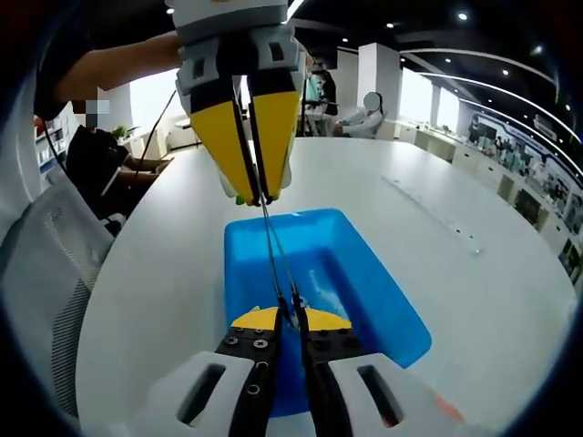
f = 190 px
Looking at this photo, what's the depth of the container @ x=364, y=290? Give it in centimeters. 15.9 centimeters.
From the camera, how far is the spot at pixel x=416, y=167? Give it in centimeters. 52.9 centimeters.
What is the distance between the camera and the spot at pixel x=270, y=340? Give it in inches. 2.8 inches.
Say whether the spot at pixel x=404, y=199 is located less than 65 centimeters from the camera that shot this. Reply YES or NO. YES.
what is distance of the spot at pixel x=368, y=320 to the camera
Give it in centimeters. 14.7 centimeters.
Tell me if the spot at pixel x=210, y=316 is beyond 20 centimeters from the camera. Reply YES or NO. NO.
